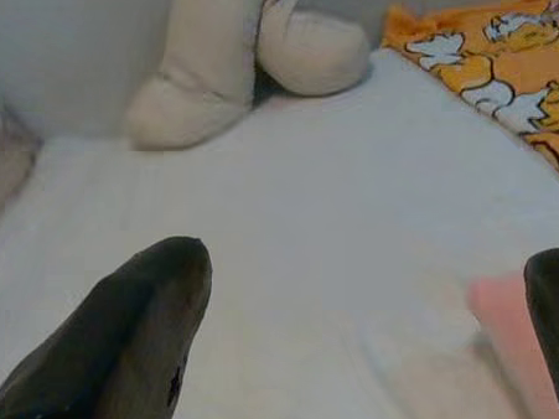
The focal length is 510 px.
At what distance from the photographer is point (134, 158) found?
3.018ft

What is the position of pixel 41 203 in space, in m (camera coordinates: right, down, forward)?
(-0.393, -0.009, 0.871)

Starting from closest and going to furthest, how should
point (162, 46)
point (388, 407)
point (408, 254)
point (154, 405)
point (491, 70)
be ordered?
point (154, 405) < point (388, 407) < point (408, 254) < point (491, 70) < point (162, 46)

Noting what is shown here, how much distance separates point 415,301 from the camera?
443 millimetres

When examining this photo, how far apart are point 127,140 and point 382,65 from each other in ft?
1.688

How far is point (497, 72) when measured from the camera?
77.0cm

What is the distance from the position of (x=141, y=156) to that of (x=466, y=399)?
71.9 centimetres

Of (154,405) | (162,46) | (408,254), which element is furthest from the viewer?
(162,46)

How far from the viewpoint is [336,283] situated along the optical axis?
1.632 ft

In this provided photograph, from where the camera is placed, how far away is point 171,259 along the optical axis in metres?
0.090

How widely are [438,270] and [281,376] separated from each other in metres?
0.174

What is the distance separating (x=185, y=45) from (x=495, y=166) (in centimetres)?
57.0

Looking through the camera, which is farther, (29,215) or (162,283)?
(29,215)

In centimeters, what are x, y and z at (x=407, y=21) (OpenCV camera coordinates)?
(26.8, -39.5, 103.7)

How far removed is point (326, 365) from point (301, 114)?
0.543 meters

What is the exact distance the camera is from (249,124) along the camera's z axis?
2.959 feet

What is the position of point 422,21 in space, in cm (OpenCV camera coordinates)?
(29.9, -39.5, 103.3)

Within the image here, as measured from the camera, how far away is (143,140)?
35.54 inches

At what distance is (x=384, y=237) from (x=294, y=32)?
1.600 ft

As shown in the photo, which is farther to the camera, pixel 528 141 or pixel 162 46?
pixel 162 46

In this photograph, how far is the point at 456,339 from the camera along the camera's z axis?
394 mm

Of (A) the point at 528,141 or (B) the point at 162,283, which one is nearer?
(B) the point at 162,283

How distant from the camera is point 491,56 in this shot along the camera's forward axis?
821mm
